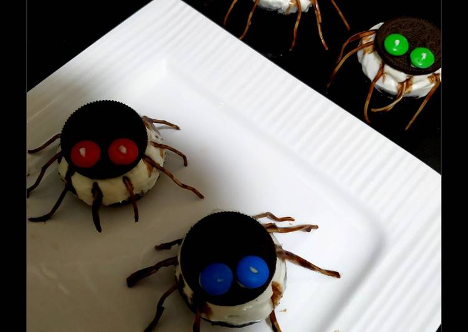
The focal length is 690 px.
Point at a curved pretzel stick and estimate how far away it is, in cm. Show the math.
Pixel: (303, 262)
Edge pixels: (276, 251), (339, 277)
Size in pixels = √((339 − 276)² + (277 − 251)²) = 68 px
Real size ≈ 3.4 cm
Depth = focal length × real size ÷ size in pixels = 690 × 3.4 ÷ 68 = 34.5 cm
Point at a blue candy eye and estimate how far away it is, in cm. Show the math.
Pixel: (216, 279)
Edge pixels: (204, 289), (229, 268)
Size in pixels = √((229 − 204)² + (289 − 268)²) = 33 px
Real size ≈ 1.4 cm
Depth = focal length × real size ÷ size in pixels = 690 × 1.4 ÷ 33 = 29.3 cm
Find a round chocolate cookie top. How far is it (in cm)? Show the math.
Pixel: (227, 255)
Edge pixels: (186, 279), (269, 234)
Size in pixels = √((269 − 186)² + (279 − 234)²) = 94 px
Real size ≈ 4.3 cm
Depth = focal length × real size ÷ size in pixels = 690 × 4.3 ÷ 94 = 31.6 cm
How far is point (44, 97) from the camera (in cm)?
38.6
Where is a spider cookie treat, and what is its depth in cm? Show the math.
Pixel: (229, 269)
Edge pixels: (128, 286), (338, 273)
Size in pixels = √((338 − 128)² + (286 − 273)²) = 210 px
Real size ≈ 9.6 cm
Depth = focal length × real size ÷ size in pixels = 690 × 9.6 ÷ 210 = 31.5 cm
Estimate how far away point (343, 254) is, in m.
0.361
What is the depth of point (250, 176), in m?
0.379
